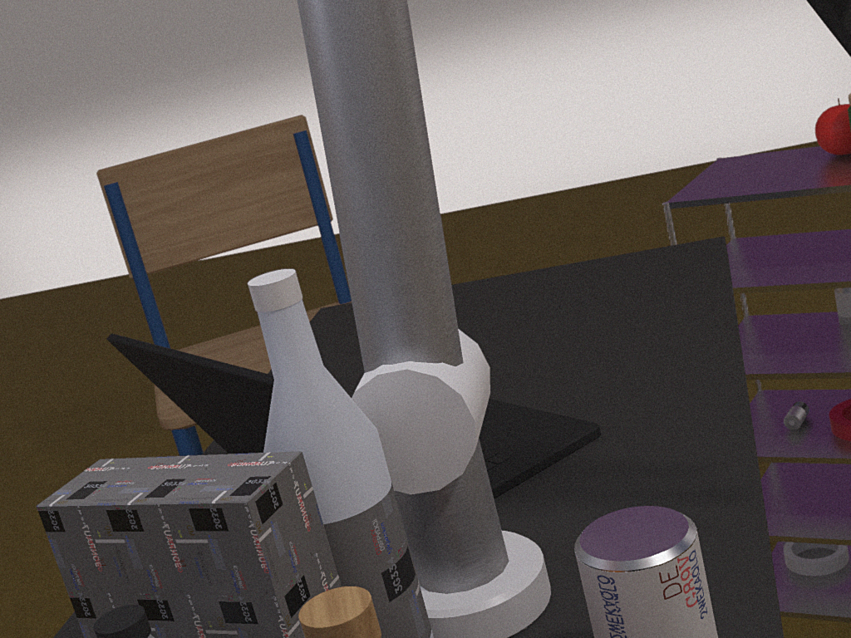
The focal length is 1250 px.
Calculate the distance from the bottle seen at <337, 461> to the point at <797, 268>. approx. 121 cm
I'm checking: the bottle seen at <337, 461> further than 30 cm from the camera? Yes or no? yes
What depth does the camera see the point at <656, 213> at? approx. 448 cm
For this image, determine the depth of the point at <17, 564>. approx. 286 cm
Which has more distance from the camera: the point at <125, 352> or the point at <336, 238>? the point at <336, 238>
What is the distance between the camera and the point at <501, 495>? approx. 110 cm
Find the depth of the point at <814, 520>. approx. 192 cm
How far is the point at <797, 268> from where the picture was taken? approx. 180 cm
